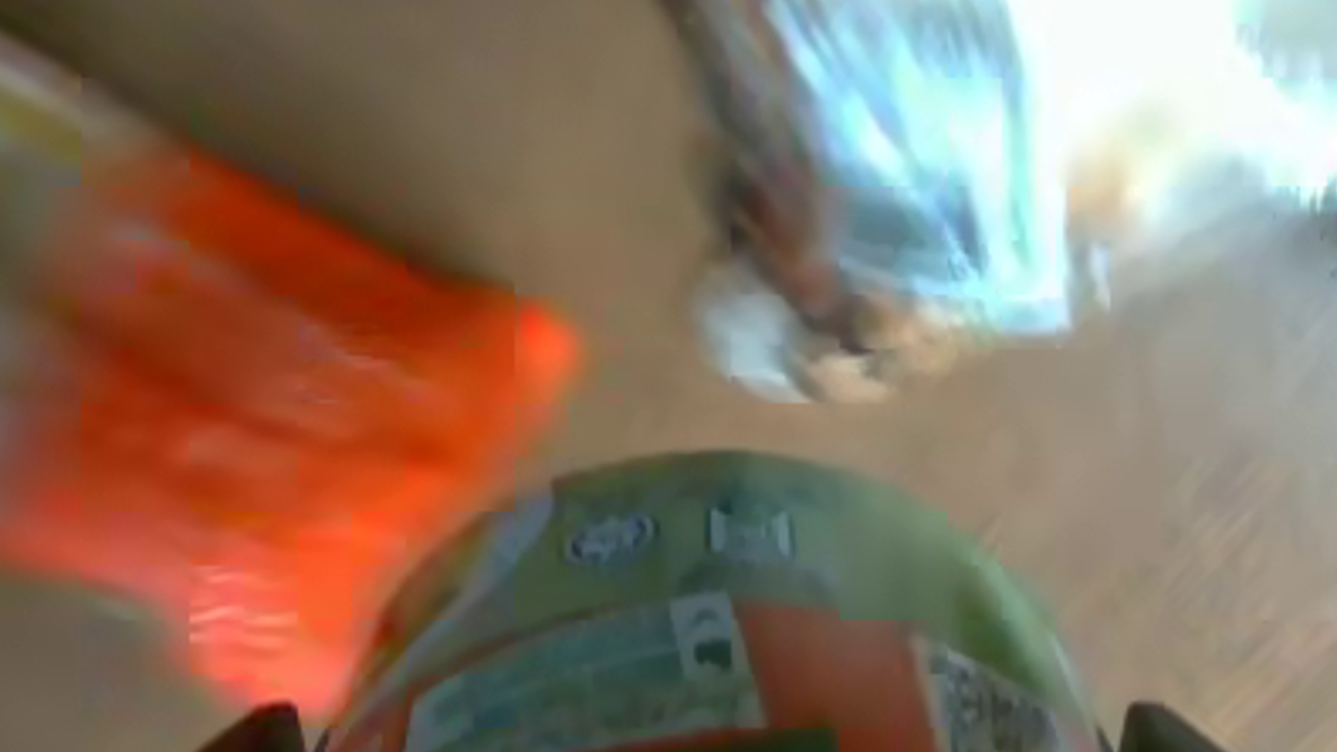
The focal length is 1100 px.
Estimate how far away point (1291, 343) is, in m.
0.180
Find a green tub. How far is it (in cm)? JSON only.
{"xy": [715, 736], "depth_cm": 6.0}
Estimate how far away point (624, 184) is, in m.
0.178
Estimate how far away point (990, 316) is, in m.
0.142
